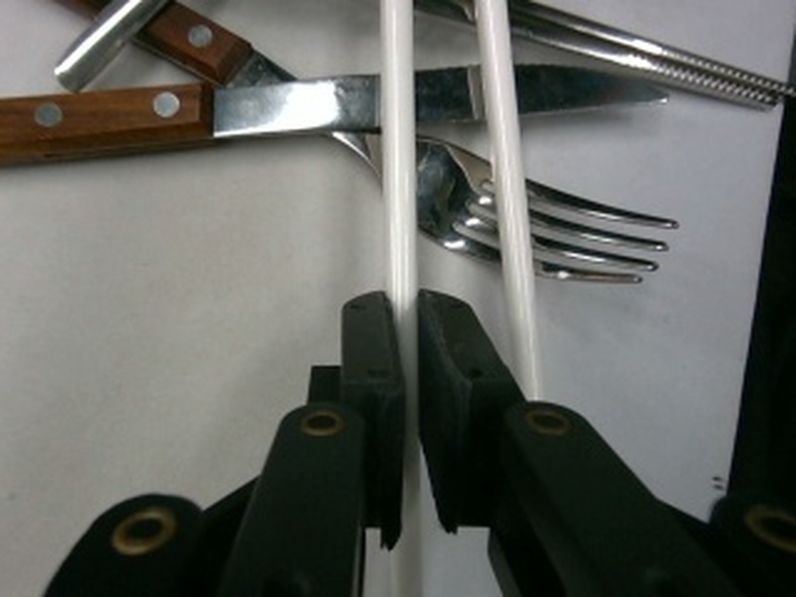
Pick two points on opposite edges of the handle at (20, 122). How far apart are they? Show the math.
Real size ~ 1.5 cm
Edge pixels: (19, 98), (24, 163)
Size in pixels = sqrt((24 - 19)**2 + (163 - 98)**2) = 65 px
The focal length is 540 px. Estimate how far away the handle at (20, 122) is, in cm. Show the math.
Depth = focal length * real size / size in pixels = 540 * 1.5 / 65 = 12.5 cm
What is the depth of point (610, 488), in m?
0.056
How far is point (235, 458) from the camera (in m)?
0.115
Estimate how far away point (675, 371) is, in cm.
11.9
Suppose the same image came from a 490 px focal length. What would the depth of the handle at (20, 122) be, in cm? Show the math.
Depth = focal length * real size / size in pixels = 490 * 1.5 / 65 = 11.3 cm
